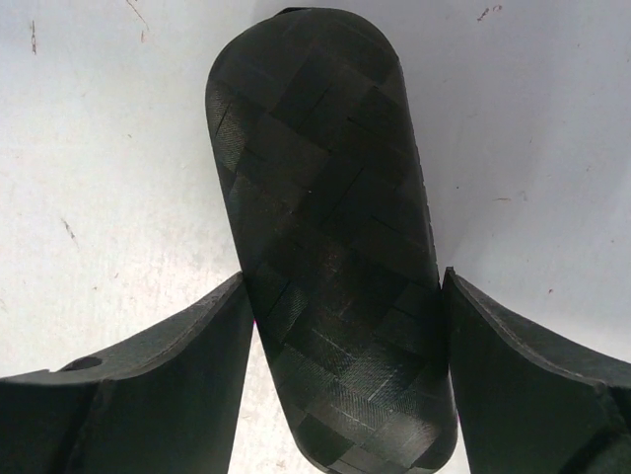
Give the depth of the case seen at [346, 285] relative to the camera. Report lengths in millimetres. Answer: I'd say 122mm.
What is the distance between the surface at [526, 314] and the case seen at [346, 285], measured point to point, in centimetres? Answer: It comes to 8.2cm.
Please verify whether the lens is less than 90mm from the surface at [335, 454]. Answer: no
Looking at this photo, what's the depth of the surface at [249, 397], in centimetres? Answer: It's roughly 18.6cm from the lens.
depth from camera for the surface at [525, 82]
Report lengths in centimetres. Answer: Looks like 13.6cm.
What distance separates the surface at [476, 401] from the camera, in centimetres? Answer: The camera is 10.6cm from the surface at [476, 401].
